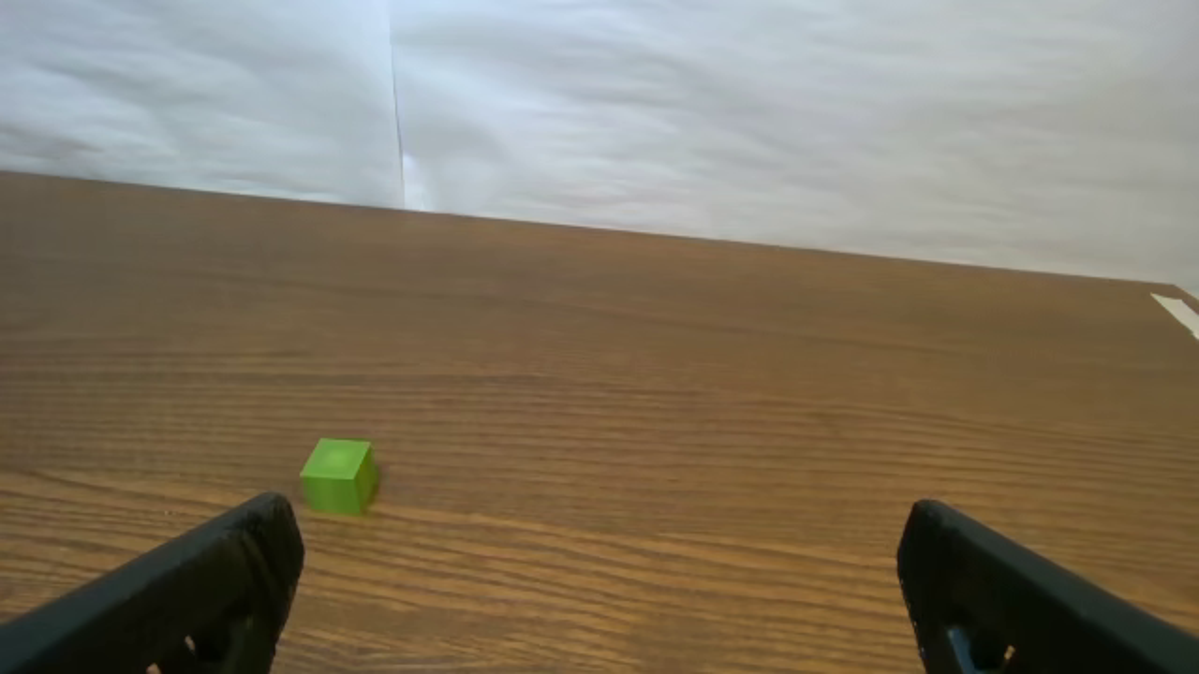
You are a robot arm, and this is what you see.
[request] Ignore everything else; how wide is the solid green cube?
[reply] 1.4 inches
[request] What's the camera's distance to the solid green cube?
[reply] 11.7 inches
